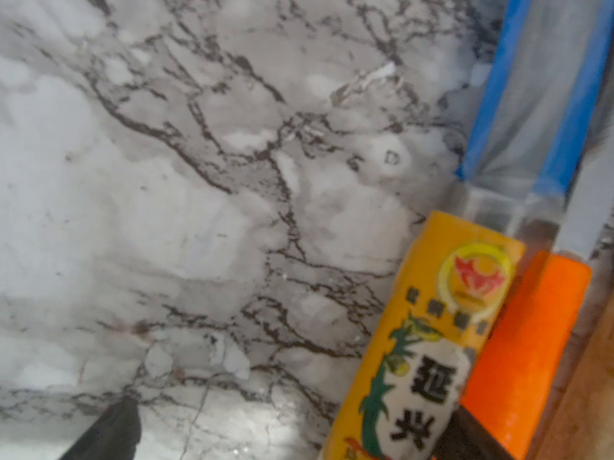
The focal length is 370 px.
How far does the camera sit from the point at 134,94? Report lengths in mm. Around 78 millimeters.
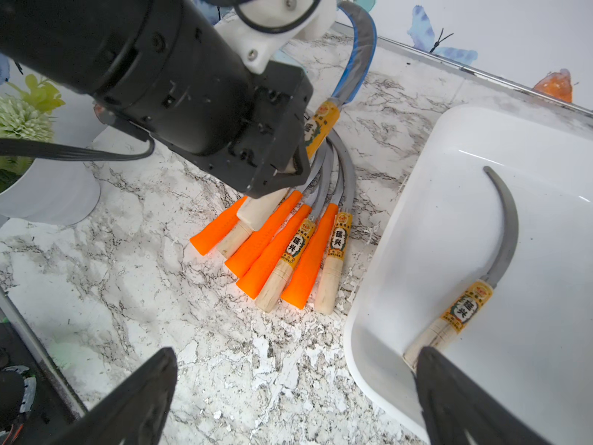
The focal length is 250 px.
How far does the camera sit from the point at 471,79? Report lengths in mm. Around 439 millimeters.
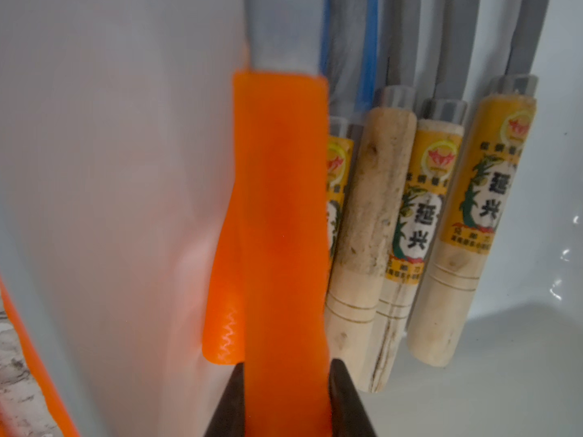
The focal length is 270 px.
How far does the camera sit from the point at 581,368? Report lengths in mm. Around 156 millimeters.
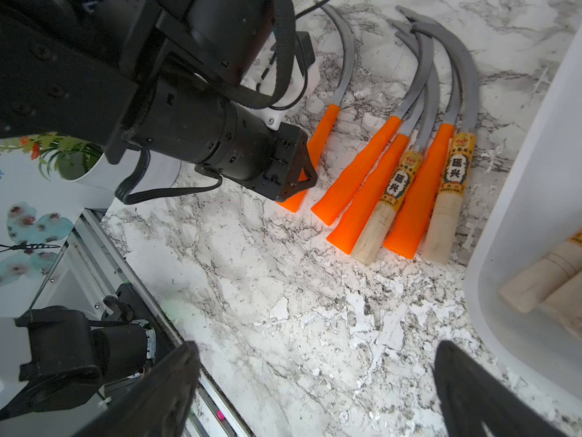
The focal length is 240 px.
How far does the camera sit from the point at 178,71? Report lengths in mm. Around 137 millimeters.
